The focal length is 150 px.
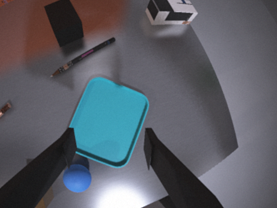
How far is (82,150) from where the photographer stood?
212 millimetres

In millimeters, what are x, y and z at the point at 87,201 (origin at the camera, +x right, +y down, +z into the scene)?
(-80, 163, 200)

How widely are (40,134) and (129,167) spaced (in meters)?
0.158

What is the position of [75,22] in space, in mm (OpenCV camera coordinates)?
(-98, -135, 202)

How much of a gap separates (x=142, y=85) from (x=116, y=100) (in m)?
0.055

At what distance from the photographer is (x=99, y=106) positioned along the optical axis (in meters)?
0.230

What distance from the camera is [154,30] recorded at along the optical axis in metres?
0.288

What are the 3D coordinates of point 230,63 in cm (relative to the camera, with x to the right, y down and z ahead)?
(93.7, -40.1, 127.9)

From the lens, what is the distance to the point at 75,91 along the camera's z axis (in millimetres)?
228

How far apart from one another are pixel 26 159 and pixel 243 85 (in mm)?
1708

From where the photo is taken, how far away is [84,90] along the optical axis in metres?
0.231

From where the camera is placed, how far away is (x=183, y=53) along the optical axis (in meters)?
0.294

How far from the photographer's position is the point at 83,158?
212mm

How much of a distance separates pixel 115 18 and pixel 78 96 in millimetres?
178

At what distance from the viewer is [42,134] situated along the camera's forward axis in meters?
0.202

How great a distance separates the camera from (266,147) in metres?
1.268

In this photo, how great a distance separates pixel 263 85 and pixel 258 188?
1.227m
